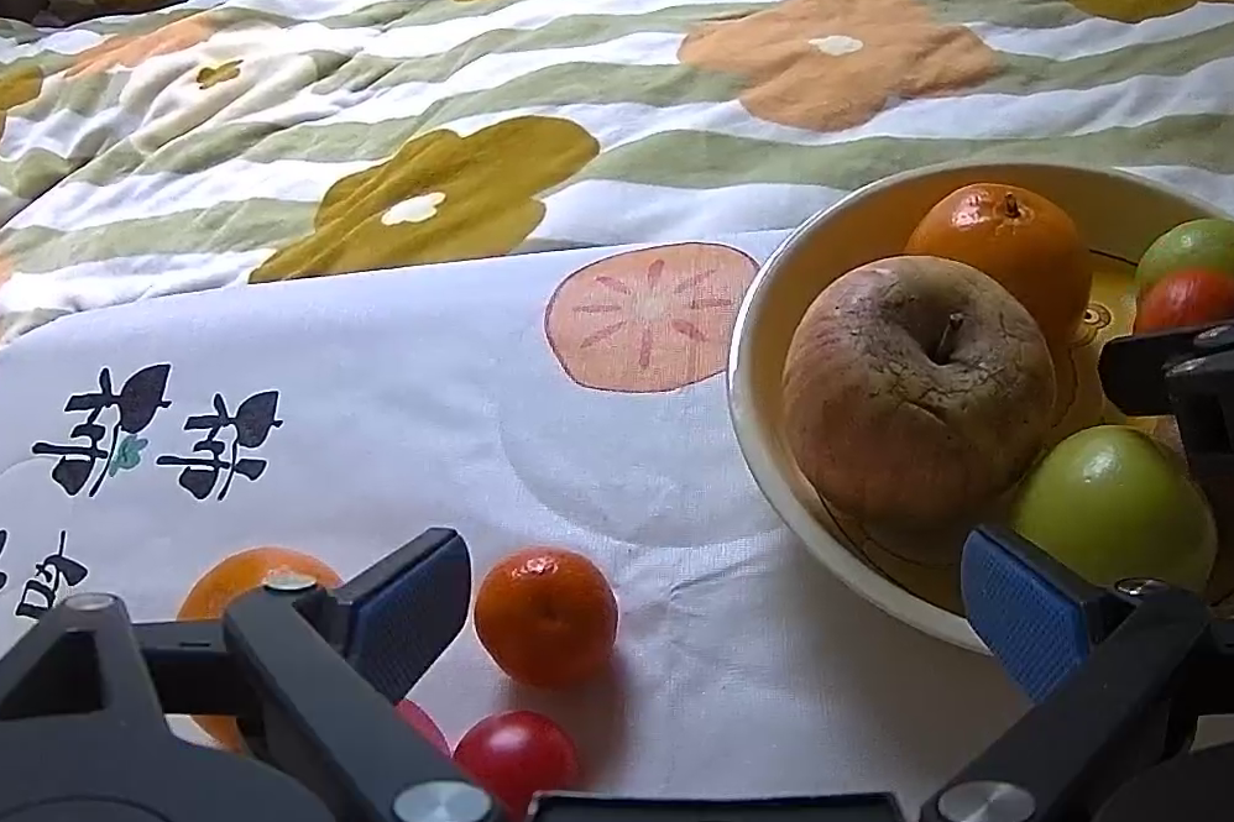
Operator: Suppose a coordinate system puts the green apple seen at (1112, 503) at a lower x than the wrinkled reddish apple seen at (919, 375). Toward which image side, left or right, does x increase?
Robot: left
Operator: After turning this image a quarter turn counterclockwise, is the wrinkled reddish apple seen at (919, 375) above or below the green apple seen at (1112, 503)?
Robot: below
